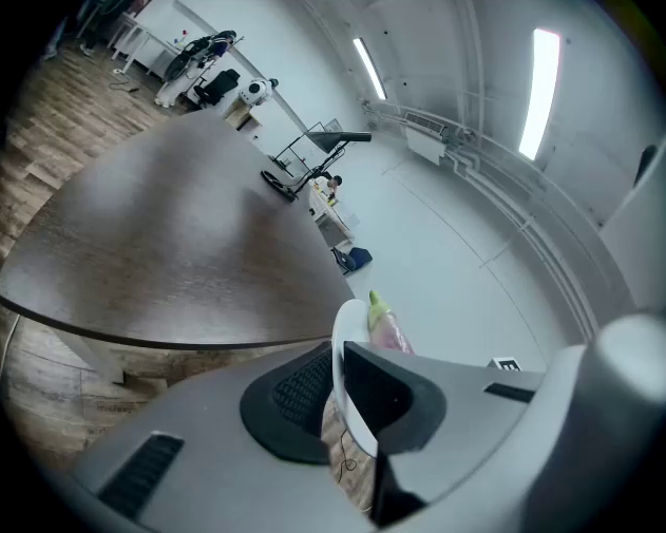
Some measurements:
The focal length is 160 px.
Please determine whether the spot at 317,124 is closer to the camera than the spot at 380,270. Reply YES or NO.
NO
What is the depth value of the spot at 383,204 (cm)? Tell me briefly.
Depth: 276 centimeters.
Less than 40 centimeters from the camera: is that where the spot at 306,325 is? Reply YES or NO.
YES
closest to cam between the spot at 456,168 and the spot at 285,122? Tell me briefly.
Going with the spot at 456,168.
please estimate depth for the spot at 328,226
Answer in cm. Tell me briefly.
318 centimeters, roughly.
